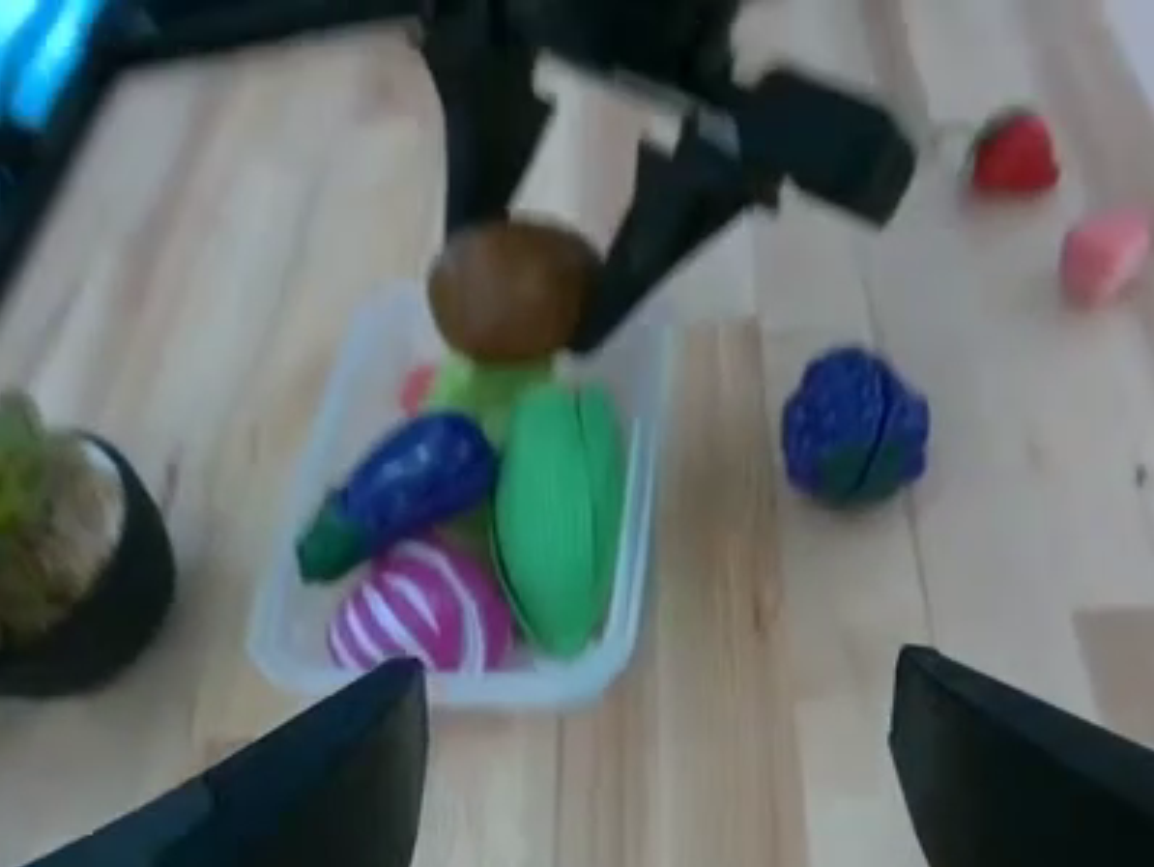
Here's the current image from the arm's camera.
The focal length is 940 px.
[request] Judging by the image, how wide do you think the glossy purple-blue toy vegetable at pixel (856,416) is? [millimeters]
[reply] Approximately 49 mm
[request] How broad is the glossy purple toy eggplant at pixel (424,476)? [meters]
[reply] Approximately 0.029 m
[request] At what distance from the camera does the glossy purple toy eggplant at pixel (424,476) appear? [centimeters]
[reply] Approximately 29.9 cm
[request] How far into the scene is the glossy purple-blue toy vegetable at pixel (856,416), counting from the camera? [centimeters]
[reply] Approximately 30.1 cm
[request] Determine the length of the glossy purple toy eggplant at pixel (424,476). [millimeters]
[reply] Approximately 64 mm
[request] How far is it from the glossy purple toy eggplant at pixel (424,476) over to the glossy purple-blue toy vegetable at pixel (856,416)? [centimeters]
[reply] Approximately 13.9 cm
